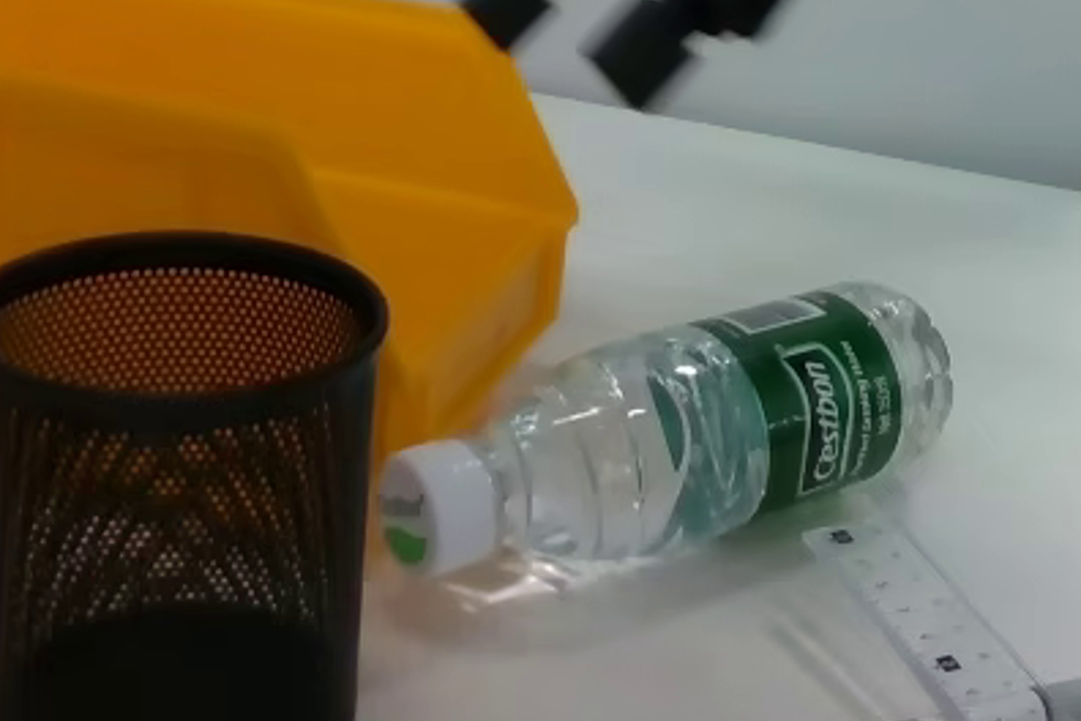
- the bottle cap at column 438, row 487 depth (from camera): 40.3 cm
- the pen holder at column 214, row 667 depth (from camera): 33.4 cm
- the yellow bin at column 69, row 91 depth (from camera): 41.0 cm
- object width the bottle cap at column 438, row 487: 2.7 cm
